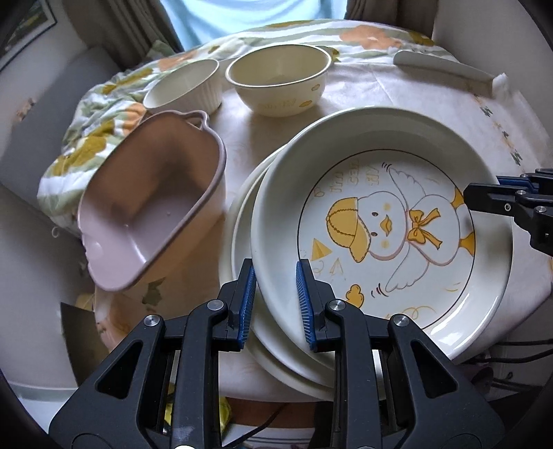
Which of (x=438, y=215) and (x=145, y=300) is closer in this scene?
(x=438, y=215)

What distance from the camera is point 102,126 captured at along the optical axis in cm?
55.9

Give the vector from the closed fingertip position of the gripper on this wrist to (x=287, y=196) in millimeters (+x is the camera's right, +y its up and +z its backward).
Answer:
(7, 44, -7)

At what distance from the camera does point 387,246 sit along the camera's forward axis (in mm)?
124

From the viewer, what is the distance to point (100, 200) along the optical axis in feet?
0.55

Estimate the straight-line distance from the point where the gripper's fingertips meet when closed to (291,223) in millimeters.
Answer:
30

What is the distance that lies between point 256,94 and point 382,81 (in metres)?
0.19

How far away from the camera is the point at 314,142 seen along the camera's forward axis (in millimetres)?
141

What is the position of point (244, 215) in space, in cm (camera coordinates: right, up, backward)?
(-2.0, -0.2, -13.3)

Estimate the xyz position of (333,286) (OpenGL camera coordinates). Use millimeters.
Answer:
(34, -46, -121)

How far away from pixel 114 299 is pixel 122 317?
22mm

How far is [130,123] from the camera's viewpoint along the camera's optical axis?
0.61 metres

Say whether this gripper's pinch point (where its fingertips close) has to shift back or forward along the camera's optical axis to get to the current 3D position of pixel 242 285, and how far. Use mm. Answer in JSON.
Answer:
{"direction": "back", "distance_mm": 37}

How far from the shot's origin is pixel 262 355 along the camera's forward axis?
0.09 meters

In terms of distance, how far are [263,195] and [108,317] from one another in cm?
20.5

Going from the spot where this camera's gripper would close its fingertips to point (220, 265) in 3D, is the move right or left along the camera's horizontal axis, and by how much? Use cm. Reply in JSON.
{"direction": "left", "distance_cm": 3.4}

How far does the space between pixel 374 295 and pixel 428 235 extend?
0.183ft

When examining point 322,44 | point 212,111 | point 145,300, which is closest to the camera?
point 145,300

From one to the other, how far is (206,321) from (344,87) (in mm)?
285

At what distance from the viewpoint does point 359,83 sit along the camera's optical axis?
236 mm

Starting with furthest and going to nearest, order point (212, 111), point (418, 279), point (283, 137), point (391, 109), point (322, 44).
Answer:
point (322, 44)
point (212, 111)
point (283, 137)
point (391, 109)
point (418, 279)

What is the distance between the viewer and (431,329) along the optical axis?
0.09 metres

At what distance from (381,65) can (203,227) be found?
33.8cm

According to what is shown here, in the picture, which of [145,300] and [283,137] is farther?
[283,137]

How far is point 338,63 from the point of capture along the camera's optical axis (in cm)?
25.4

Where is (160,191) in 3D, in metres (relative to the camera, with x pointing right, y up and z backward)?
(-0.125, 0.021, -0.206)
